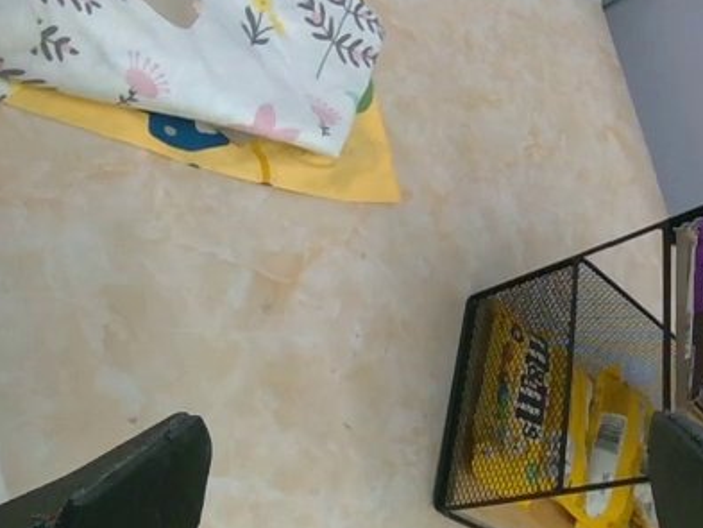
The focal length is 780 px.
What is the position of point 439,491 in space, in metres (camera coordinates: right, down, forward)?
(0.055, 0.142, 0.472)

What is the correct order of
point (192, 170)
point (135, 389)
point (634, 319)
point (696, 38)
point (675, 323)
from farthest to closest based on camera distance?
point (696, 38)
point (634, 319)
point (192, 170)
point (675, 323)
point (135, 389)

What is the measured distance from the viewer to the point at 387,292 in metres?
0.500

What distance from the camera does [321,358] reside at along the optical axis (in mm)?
448

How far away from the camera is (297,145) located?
1.480 feet

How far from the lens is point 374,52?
51.7cm

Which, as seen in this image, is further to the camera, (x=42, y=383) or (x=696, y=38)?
(x=696, y=38)

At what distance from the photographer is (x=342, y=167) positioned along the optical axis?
0.503 metres

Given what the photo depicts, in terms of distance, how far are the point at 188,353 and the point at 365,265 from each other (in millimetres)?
142

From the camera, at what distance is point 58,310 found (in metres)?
0.360

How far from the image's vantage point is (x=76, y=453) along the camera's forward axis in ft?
1.129

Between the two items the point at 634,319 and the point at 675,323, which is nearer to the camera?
the point at 675,323

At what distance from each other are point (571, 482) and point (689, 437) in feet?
1.302

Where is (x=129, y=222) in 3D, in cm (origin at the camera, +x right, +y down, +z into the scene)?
(-10.9, -1.9, 39.7)

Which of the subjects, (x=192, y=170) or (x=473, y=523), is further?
(x=473, y=523)

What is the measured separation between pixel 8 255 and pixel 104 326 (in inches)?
2.02

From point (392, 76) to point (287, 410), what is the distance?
26.9 centimetres

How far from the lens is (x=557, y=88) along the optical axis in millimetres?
730

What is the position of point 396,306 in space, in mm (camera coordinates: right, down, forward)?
(30, 28, 501)

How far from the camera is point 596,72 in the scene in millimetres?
795

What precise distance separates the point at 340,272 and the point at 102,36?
185 millimetres

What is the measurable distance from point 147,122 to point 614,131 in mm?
532

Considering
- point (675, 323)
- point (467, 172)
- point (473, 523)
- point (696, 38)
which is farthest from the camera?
point (696, 38)
